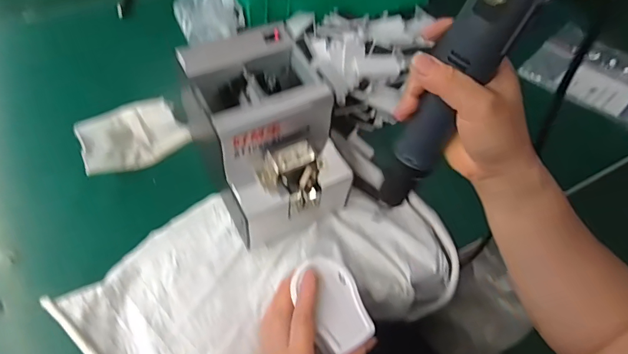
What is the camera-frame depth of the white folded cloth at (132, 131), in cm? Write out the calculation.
Edges: (82, 161), (188, 126)
Actual size across the view ≈ 13.9 cm
Size in pixels = sqrt((188 - 82)^2 + (161 - 126)^2) = 112 px
Focal length ≈ 430 px
Distance from the camera = focal length * actual size / size in pixels = 430 * 13.9 / 112 = 53.4 cm
